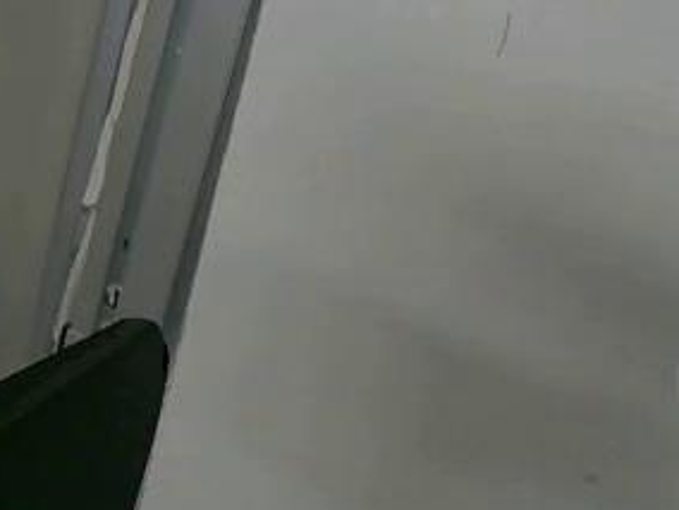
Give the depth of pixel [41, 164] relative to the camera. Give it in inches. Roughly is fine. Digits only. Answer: 16
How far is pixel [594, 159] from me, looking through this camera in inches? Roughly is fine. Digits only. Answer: 11
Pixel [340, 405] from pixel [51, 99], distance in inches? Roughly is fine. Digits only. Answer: 7
